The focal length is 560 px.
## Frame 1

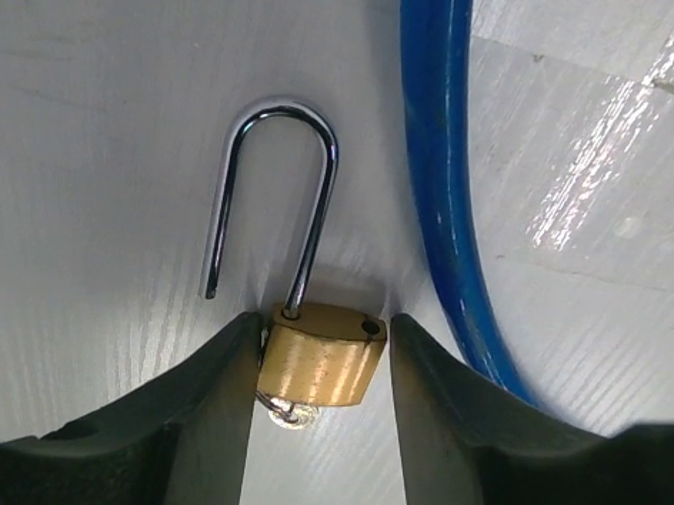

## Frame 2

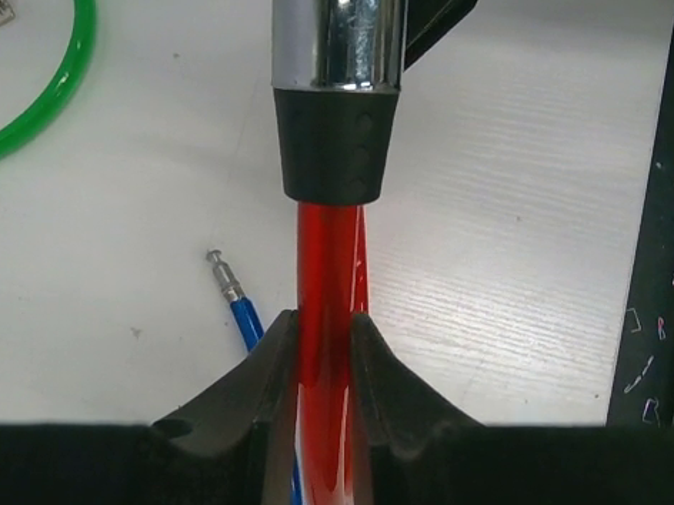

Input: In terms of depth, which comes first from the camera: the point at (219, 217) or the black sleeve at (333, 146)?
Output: black sleeve at (333, 146)
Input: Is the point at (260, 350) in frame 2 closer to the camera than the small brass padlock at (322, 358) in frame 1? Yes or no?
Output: Yes.
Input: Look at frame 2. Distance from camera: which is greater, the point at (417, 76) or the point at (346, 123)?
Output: point at (417, 76)
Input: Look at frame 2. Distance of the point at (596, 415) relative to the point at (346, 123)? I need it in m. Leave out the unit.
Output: 0.26
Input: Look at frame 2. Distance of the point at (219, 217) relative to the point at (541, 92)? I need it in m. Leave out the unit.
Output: 0.21
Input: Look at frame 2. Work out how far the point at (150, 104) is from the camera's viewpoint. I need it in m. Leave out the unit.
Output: 0.34
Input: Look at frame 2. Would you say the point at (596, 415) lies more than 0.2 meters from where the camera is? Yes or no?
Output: Yes.
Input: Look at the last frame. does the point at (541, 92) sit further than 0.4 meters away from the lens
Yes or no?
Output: No.
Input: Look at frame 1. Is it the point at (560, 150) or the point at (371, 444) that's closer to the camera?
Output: point at (560, 150)
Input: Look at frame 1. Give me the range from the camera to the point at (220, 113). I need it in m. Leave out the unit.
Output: 0.11
